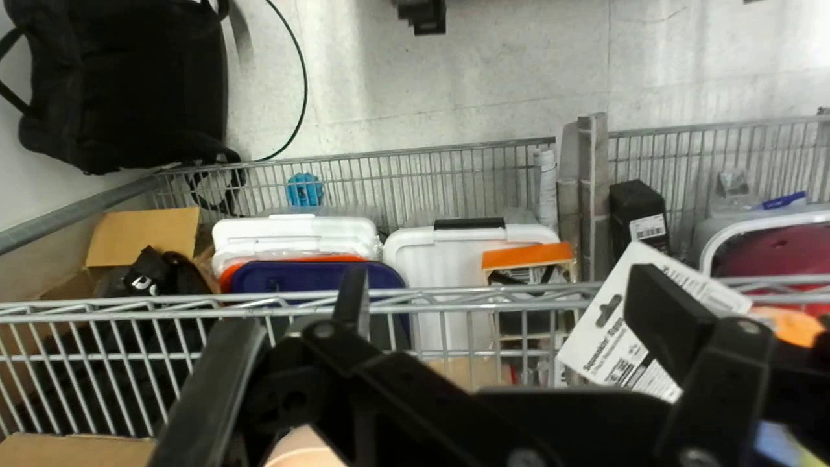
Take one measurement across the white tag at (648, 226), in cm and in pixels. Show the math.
Physical size ≈ 5.4 cm
Endpoints: (630, 231), (664, 223)
Size in the image = √((664 − 630)² + (231 − 223)²) = 35 px
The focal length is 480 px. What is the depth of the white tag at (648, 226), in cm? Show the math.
Distance from the camera = focal length × physical size ÷ size in the image = 480 × 5.4 ÷ 35 = 74.1 cm
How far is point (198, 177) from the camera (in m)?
1.062
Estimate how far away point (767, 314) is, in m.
0.299
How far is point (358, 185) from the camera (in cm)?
105.0
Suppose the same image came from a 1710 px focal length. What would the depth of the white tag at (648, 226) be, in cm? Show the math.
Distance from the camera = focal length × physical size ÷ size in the image = 1710 × 5.4 ÷ 35 = 263.8 cm
